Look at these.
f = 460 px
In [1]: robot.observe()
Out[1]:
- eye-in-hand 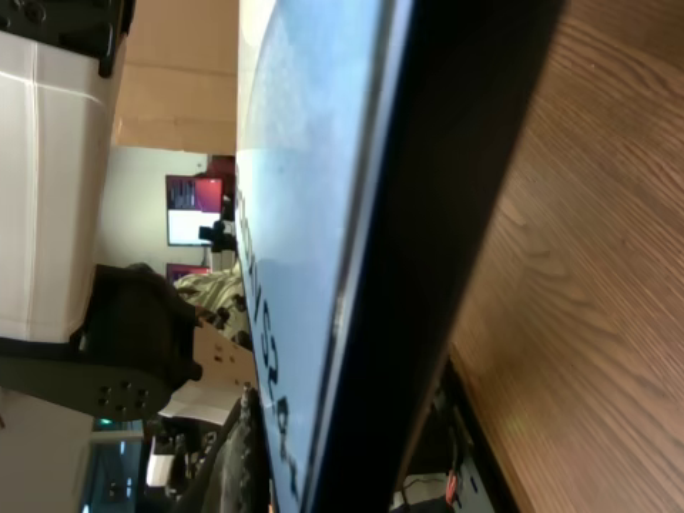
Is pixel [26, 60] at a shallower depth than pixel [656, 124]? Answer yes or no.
Yes.
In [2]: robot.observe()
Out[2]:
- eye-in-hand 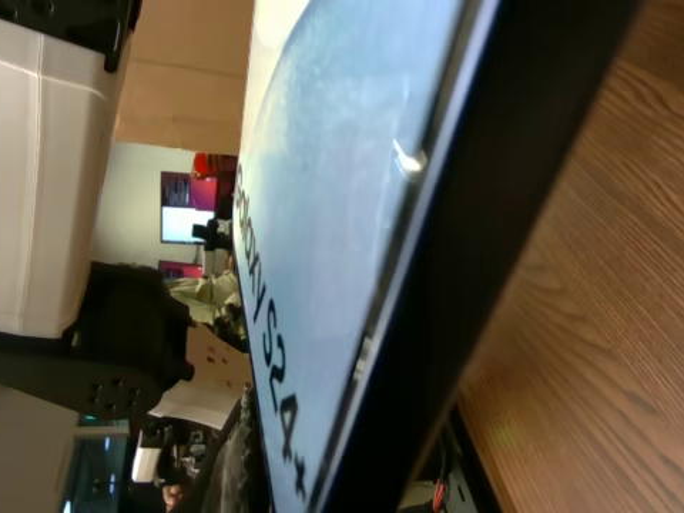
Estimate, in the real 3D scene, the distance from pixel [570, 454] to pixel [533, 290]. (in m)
0.135 m.
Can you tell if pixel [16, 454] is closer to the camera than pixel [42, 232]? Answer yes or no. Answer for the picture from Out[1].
No.
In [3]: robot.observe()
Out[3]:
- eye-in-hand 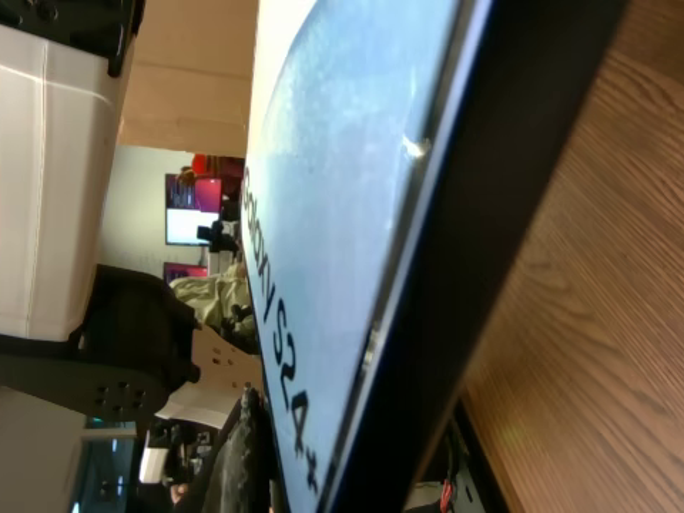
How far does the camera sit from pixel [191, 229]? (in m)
2.974 m.
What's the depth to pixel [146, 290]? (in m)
0.318 m.
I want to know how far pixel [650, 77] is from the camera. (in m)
0.344 m.
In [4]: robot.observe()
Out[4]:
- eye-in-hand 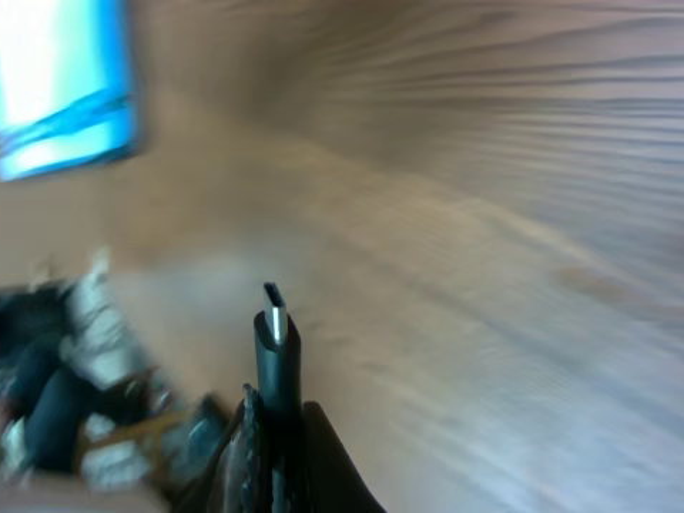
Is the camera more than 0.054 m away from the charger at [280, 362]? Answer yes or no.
Yes.
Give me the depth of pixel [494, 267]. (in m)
0.329 m.
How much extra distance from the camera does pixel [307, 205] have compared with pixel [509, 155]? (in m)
0.132 m.
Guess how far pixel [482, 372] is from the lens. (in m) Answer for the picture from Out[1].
0.510 m.
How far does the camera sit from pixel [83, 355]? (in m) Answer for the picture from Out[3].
0.269 m.
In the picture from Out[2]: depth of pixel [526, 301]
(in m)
0.442 m.
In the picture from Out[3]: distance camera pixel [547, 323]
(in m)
0.421 m.
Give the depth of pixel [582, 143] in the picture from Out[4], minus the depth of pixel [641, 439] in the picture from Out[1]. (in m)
-0.051 m.
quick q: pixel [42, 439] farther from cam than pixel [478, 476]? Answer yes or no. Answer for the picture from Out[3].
Yes.
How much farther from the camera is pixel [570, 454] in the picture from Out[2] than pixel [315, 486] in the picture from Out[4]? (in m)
0.323 m.
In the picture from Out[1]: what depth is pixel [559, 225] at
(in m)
0.412 m.
